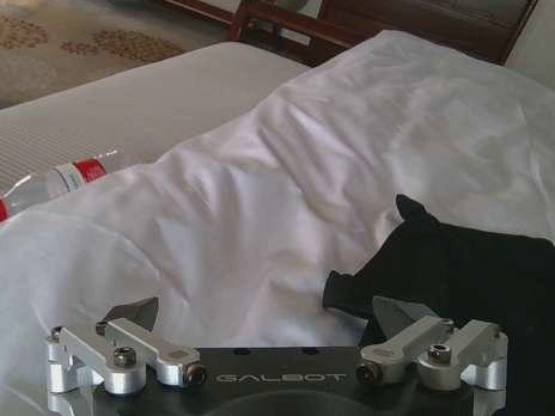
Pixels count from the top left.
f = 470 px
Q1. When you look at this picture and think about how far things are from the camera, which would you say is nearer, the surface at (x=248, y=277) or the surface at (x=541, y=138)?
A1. surface at (x=248, y=277)

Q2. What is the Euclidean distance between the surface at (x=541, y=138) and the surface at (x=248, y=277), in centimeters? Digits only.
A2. 74.8

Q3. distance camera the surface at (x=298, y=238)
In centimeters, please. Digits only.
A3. 41.5

